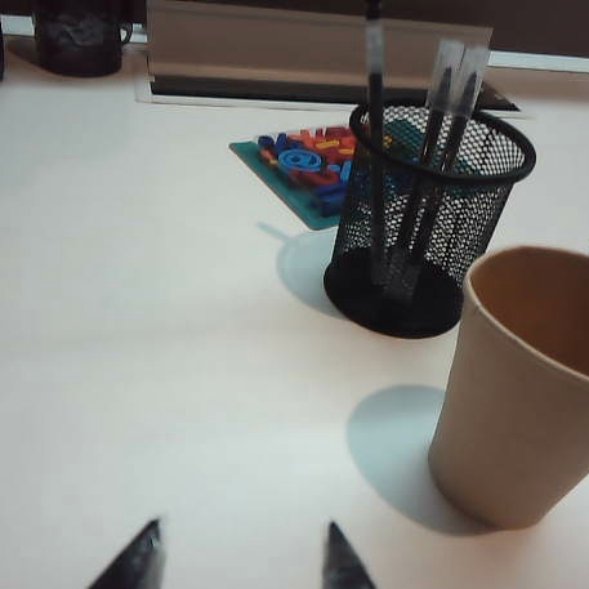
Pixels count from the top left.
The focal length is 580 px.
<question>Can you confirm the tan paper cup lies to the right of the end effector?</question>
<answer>Yep.</answer>
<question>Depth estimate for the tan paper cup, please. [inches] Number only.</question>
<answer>9.4</answer>
